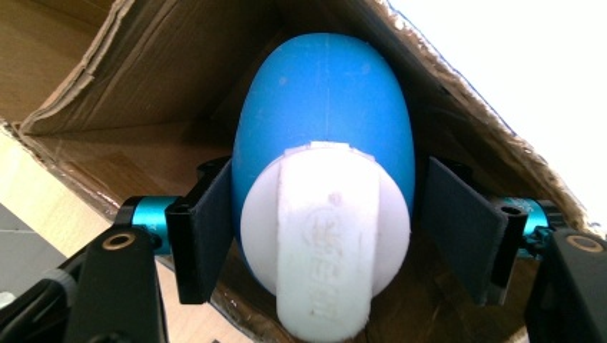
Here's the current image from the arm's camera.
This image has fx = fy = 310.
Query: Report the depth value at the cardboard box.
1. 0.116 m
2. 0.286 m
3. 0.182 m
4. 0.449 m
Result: 1.
